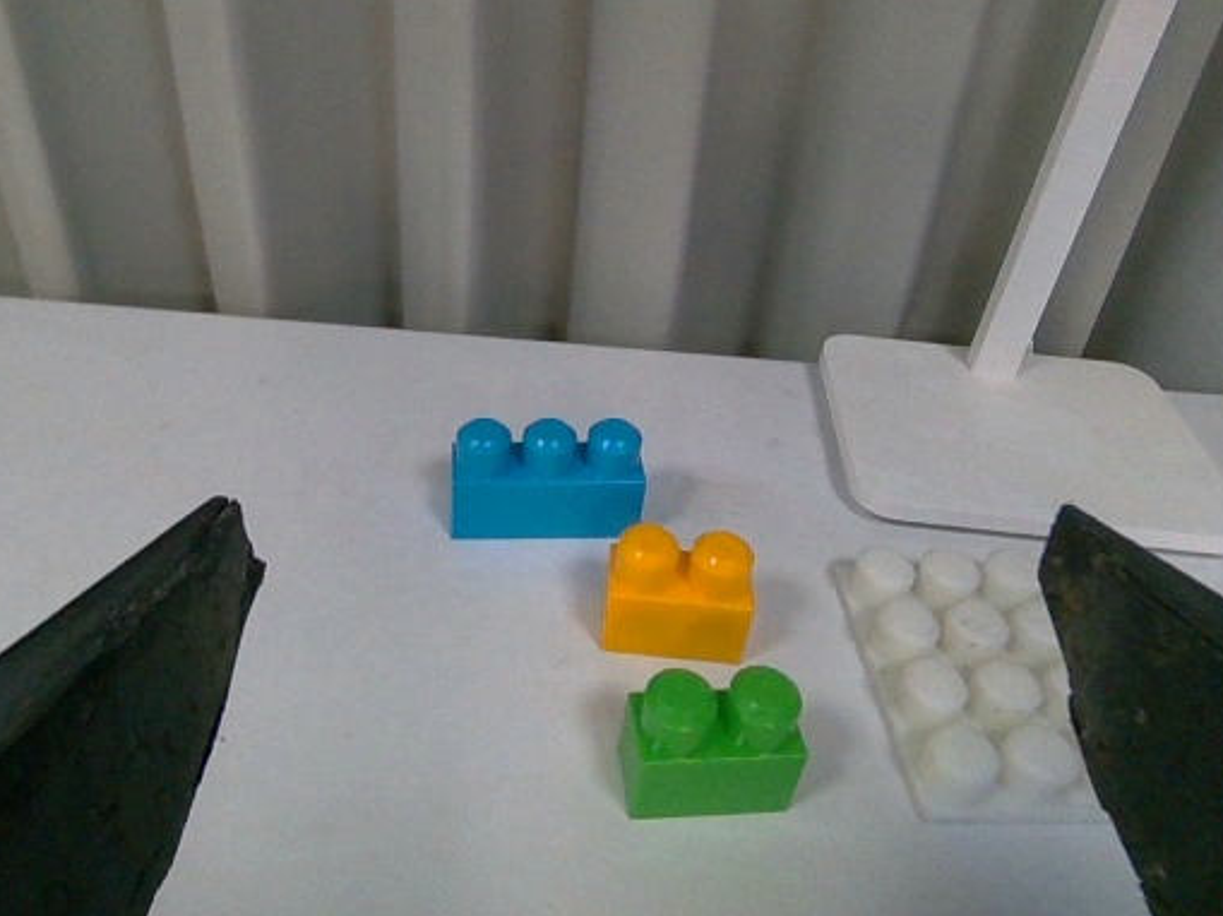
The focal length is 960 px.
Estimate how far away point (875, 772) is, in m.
0.397
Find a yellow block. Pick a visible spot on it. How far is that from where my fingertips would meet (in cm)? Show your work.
Where the fingertips would meet: at (642, 529), depth ~ 10.2 cm
Yellow block: at (681, 592), depth ~ 42.2 cm
Ahead = object depth - fingertip depth = 42.2 - 10.2 = 32.0 cm
Right of the fingertips ~ 4.9 cm
Down from the fingertips ~ 8.6 cm
Total distance = sqrt(ahead**2 + right**2 + down**2) = sqrt(32.0**2 + 4.9**2 + 8.6**2) = 33.5 cm
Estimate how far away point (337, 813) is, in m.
0.370
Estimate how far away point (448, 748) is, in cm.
39.6
